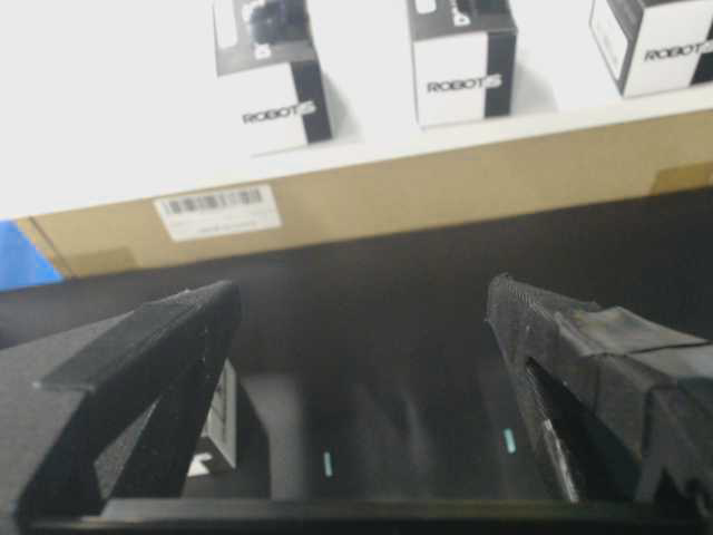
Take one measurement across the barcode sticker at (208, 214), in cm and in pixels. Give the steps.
Physical size ≈ 6.9 cm
Edges: (162, 221), (276, 205)
Apparent size = √((276 - 162)² + (221 - 205)²) = 115 px
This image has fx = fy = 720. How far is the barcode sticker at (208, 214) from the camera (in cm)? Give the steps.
Depth = focal length · physical size / apparent size = 720 · 6.9 / 115 = 43.2 cm
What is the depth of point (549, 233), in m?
0.45
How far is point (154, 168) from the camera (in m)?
0.38
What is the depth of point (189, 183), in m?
0.38
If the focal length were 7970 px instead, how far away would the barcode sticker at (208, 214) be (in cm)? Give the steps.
Depth = focal length · physical size / apparent size = 7970 · 6.9 / 115 = 478.2 cm
